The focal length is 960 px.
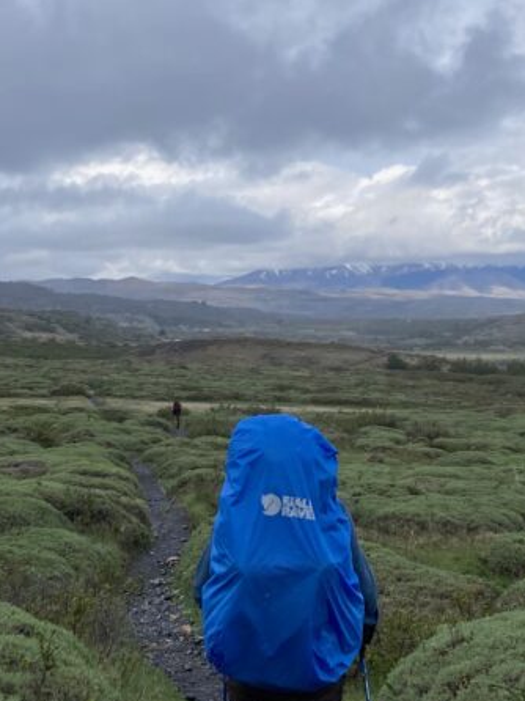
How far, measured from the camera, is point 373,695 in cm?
1138

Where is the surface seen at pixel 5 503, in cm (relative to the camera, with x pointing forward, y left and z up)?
(2119, 568, -342)

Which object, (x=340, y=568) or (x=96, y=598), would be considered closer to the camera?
(x=340, y=568)

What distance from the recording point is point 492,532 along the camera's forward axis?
913 inches

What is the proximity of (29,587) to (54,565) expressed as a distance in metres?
1.95

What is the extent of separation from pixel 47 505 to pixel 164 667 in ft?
29.4

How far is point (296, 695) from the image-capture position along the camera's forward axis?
633cm

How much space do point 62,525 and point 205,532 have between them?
3.26m

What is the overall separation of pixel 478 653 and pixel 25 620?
15.8ft

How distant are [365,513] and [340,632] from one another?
723 inches

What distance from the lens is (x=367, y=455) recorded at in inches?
1657

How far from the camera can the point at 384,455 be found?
4242cm

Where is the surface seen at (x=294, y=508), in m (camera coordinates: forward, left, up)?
(6.22, -0.20, -1.03)

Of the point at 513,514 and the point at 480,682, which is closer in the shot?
the point at 480,682

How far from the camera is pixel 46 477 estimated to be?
90.5ft

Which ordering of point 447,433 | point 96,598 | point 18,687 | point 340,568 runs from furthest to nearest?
point 447,433 > point 96,598 > point 18,687 > point 340,568

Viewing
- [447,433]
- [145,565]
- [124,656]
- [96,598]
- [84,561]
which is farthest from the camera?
[447,433]

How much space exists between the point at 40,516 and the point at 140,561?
2499 millimetres

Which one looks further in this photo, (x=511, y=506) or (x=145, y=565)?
(x=511, y=506)

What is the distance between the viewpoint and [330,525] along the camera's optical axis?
6.38 m

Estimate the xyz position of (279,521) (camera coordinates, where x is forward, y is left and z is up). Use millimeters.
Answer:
(6201, -102, -1103)

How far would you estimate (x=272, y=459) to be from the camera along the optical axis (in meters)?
6.30

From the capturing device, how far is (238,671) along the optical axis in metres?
6.31
